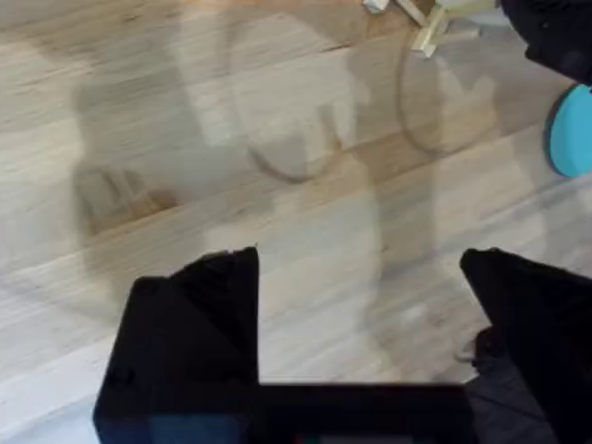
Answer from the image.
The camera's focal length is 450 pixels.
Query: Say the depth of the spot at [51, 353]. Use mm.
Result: 356 millimetres
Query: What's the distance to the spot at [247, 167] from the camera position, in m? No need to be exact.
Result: 0.39 metres
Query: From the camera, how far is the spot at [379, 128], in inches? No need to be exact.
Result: 18 inches
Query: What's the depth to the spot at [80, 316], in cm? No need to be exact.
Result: 36 centimetres
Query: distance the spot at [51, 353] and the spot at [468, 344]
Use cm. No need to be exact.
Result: 49 centimetres
